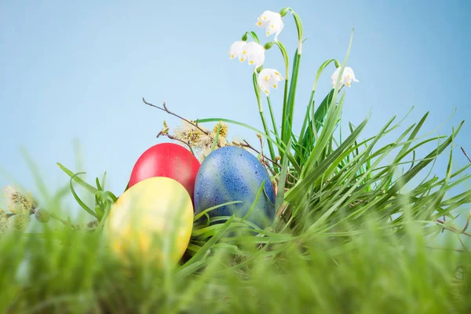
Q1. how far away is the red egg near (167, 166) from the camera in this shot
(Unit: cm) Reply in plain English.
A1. The distance from the camera to the red egg near (167, 166) is 37.7 centimeters.

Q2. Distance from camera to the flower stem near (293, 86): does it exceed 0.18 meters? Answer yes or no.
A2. yes

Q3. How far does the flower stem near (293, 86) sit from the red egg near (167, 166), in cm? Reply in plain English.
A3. Taking depth into account, the red egg near (167, 166) and the flower stem near (293, 86) are 11.1 centimeters apart.

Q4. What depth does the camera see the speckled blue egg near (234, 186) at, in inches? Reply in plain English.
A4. Measured from the camera, the speckled blue egg near (234, 186) is 14.0 inches away.

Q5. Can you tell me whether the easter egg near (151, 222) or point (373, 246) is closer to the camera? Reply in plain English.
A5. Checking the easter egg near (151, 222) against point (373, 246), the one with less depth is point (373, 246).

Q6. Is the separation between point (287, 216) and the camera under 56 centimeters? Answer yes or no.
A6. yes

